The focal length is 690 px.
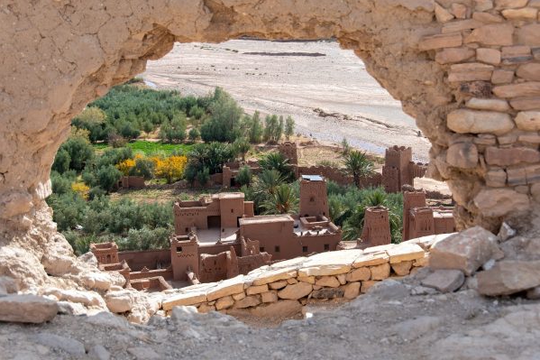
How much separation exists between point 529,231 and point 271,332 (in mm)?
2027

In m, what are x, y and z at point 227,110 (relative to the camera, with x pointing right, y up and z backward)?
(-2.43, 3.98, -39.46)

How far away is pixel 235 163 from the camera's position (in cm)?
3169

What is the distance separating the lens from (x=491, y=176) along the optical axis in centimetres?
511

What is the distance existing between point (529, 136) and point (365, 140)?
32678 mm

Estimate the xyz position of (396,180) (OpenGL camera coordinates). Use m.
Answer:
(5.11, -0.04, -27.86)

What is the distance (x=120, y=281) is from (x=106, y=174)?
25451mm

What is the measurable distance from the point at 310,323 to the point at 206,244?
12.7m

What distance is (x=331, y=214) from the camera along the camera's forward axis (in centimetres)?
2199

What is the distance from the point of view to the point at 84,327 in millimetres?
4066

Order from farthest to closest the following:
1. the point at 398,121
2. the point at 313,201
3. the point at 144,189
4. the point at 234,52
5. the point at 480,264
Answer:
the point at 234,52, the point at 398,121, the point at 144,189, the point at 313,201, the point at 480,264

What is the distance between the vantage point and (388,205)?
22.1m

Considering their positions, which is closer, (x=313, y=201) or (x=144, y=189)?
(x=313, y=201)

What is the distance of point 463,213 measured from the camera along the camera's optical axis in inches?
221

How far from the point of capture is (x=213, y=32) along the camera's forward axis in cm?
539

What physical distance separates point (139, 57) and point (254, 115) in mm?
34098

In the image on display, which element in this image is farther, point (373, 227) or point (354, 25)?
point (373, 227)

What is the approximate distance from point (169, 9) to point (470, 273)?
290 centimetres

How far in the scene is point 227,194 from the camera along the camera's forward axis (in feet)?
65.8

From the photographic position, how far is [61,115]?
5233 mm

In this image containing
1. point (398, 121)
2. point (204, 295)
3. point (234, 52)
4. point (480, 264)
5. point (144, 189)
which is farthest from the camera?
point (234, 52)

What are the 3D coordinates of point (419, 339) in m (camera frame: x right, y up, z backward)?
(0.84, -0.90, -3.88)
